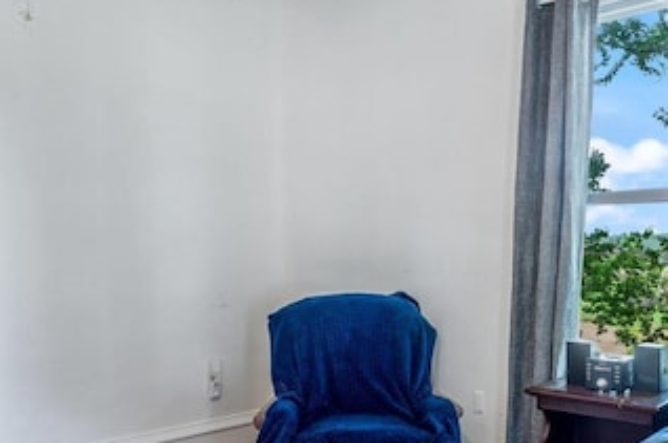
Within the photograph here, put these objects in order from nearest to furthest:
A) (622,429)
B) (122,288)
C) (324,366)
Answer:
(622,429), (324,366), (122,288)

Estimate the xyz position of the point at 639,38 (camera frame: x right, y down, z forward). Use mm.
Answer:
(1284, -765, 2853)

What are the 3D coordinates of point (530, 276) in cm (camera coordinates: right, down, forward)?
(85, 24, 292)

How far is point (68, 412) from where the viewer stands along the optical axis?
3423 mm

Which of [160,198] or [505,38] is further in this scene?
[160,198]

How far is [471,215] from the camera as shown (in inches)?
129

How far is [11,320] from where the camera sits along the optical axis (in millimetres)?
3296

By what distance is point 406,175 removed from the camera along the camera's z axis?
3591 mm

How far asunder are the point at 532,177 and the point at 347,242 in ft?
4.15

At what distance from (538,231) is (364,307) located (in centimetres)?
85

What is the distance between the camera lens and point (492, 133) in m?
3.22

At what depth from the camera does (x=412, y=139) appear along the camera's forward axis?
357 cm

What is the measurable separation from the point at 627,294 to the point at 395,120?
1.49 metres

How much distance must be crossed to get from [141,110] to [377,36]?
1278 millimetres

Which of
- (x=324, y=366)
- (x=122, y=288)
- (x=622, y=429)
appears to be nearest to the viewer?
(x=622, y=429)

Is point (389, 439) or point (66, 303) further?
point (66, 303)

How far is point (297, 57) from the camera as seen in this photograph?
4.28 metres

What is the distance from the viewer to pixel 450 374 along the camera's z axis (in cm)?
334

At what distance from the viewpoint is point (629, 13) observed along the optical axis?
2844 mm

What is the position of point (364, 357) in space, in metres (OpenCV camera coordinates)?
(0.14, 0.61, 3.07)

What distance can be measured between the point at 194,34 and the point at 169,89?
1.19 feet

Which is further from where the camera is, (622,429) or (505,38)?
(505,38)

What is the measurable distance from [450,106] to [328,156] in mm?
883
